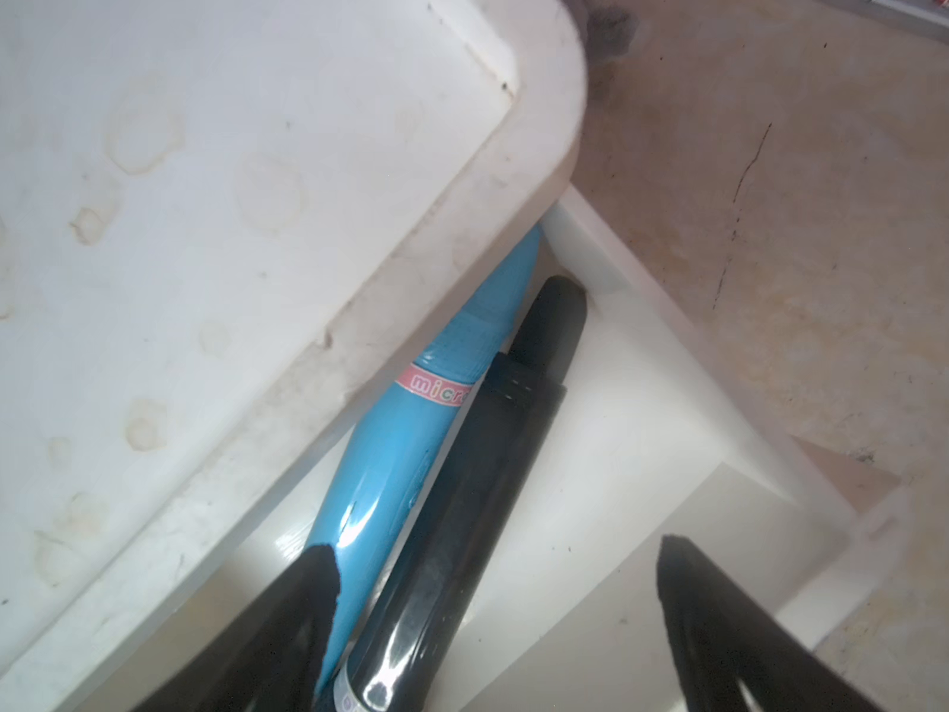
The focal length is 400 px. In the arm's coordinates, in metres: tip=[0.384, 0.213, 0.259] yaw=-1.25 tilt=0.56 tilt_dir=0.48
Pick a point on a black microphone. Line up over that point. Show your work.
Black microphone: at (475, 493)
Going straight down, the gripper lands at: (509, 507)
Gap right in the image ~ -0.013 m
Gap up in the image ~ 0.005 m
Image right, in the arm's axes = (cos(yaw), sin(yaw)) = (cos(-1.25), sin(-1.25)) = (0.315, -0.949)
Image up, in the arm's axes = (-sin(yaw), cos(yaw)) = (0.949, 0.315)
Move = gap right * image right + gap up * image up = -0.013 * (0.315, -0.949) + 0.005 * (0.949, 0.315) = (0.001, 0.014) m
Goal = tip + move = (0.384, 0.213) + (0.001, 0.014) = (0.385, 0.227) m
Distance to move = sqrt(0.001**2 + 0.014**2) = 0.014 m
Lined up to begin with (within 0.02 m)? 0.014 < 0.02, so yes
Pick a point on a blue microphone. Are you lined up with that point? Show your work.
Blue microphone: at (401, 443)
Going straight down, the gripper lands at: (509, 507)
Gap right in the image ~ -0.038 m
Gap up in the image ~ 0.024 m
Image right, in the arm's axes = (cos(yaw), sin(yaw)) = (cos(-1.25), sin(-1.25)) = (0.315, -0.949)
Image up, in the arm's axes = (-sin(yaw), cos(yaw)) = (0.949, 0.315)
Move = gap right * image right + gap up * image up = -0.038 * (0.315, -0.949) + 0.024 * (0.949, 0.315) = (0.011, 0.044) m
Goal = tip + move = (0.384, 0.213) + (0.011, 0.044) = (0.395, 0.257) m
Distance to move = sqrt(0.011**2 + 0.044**2) = 0.045 m
Lined up (within 0.02 m)? 0.045 >= 0.02, so no
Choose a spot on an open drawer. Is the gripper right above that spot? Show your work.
Open drawer: at (630, 431)
Going straight down, the gripper lands at: (509, 507)
Gap right in the image ~ 0.050 m
Gap up in the image ~ 0.026 m
Image right, in the arm's axes = (cos(yaw), sin(yaw)) = (cos(-1.25), sin(-1.25)) = (0.315, -0.949)
Image up, in the arm's axes = (-sin(yaw), cos(yaw)) = (0.949, 0.315)
Move = gap right * image right + gap up * image up = 0.050 * (0.315, -0.949) + 0.026 * (0.949, 0.315) = (0.040, -0.039) m
Goal = tip + move = (0.384, 0.213) + (0.040, -0.039) = (0.424, 0.174) m
Distance to move = sqrt(0.040**2 + (-0.039)**2) = 0.056 m
Lined up (within 0.02 m)? 0.056 >= 0.02, so no
